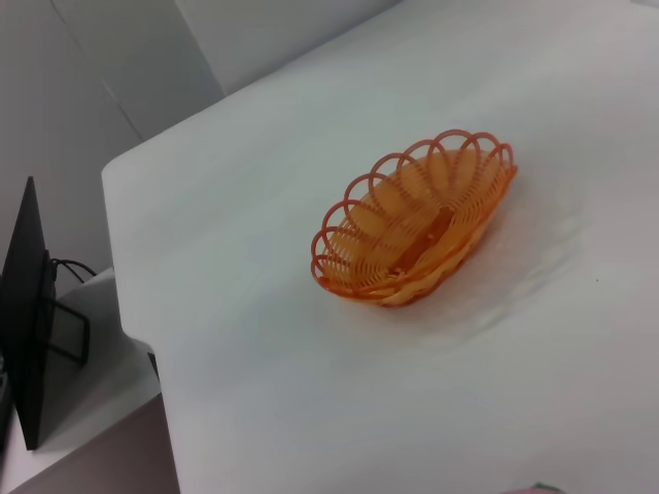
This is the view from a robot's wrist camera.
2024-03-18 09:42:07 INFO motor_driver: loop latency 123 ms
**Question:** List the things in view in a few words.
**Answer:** Orange basket, white table, dark panel, black cable

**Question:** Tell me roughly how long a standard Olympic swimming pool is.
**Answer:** A standard Olympic swimming pool is 50 metres long.

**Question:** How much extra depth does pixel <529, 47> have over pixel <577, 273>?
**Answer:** Around 22 cm, I think.

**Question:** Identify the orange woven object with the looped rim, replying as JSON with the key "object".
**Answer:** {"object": "basket"}

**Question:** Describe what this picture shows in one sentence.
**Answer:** An orange woven basket with a looped rim sits on a white table, with a dark, thin panel-like object off to the left.

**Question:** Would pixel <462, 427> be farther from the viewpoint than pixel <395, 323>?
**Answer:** No

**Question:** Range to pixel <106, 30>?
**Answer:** Close to 130 cm.

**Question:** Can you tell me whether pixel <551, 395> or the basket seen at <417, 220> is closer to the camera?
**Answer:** Pixel <551, 395> is closer to the camera.

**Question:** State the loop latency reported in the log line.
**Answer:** The loop latency is 123 ms.

